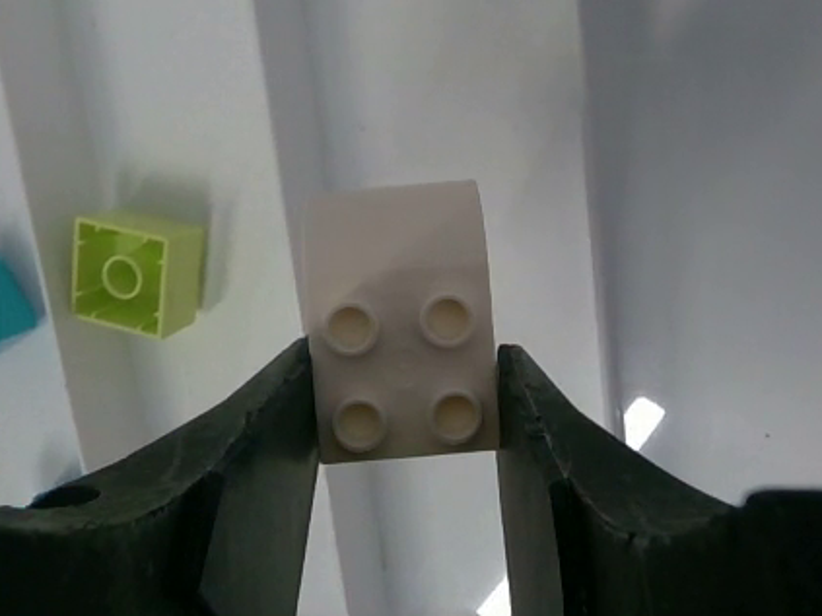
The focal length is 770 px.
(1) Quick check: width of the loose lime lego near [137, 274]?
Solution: 0.038 meters.
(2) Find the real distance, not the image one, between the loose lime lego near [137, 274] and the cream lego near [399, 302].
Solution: 0.121 meters.
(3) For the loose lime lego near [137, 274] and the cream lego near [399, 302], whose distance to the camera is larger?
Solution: The loose lime lego.
